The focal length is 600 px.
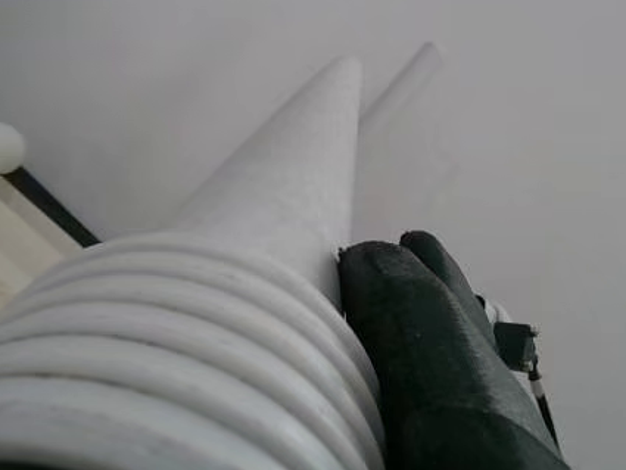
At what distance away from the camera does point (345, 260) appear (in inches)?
3.68

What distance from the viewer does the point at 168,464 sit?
2.22 inches

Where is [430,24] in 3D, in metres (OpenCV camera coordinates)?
(0.116, -0.208, 0.596)

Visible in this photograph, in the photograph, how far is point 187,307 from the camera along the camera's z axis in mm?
69

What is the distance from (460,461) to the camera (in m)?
0.066

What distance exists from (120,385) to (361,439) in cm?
2.8

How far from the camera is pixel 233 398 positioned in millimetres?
61

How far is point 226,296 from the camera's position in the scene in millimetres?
71

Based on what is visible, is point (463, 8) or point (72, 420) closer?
point (72, 420)

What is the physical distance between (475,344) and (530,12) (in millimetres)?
599

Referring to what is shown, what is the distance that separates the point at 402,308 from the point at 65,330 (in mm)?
39

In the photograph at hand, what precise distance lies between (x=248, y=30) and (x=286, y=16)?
41 millimetres

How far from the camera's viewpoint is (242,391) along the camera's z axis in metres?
0.062

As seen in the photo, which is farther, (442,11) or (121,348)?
(442,11)

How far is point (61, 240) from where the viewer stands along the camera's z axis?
54.5 cm

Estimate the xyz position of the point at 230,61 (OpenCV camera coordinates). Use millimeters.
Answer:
(-86, -179, 612)

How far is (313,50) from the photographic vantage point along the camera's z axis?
1.984ft

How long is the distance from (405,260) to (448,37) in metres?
0.558

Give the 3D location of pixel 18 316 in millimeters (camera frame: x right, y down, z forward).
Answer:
(-36, 10, 71)

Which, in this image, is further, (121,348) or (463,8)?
(463,8)

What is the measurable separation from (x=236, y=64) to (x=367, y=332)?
57.5 cm
